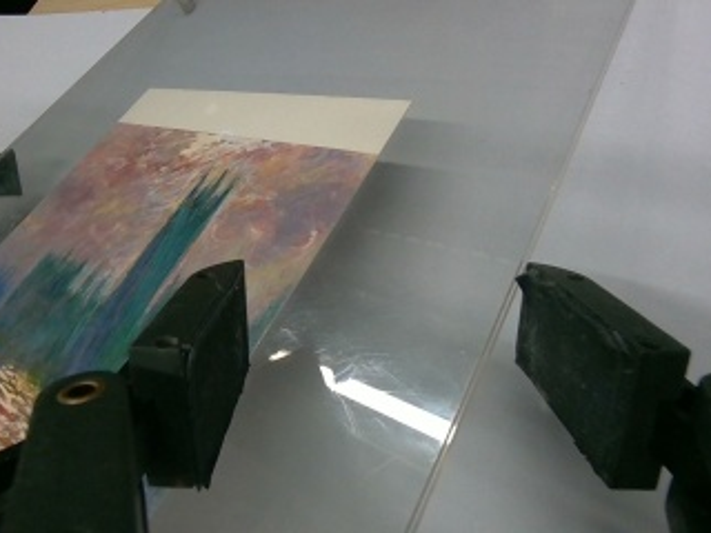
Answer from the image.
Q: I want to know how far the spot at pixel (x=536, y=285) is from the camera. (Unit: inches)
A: roughly 3.5 in
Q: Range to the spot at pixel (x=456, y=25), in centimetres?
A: roughly 18.4 cm
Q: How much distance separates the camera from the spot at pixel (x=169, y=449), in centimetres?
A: roughly 6.8 cm
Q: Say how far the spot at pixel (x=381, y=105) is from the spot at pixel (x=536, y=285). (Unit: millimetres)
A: roughly 80 mm
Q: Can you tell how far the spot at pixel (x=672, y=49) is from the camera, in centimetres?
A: roughly 14.3 cm
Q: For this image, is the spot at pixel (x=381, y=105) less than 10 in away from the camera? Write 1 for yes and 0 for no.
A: 1
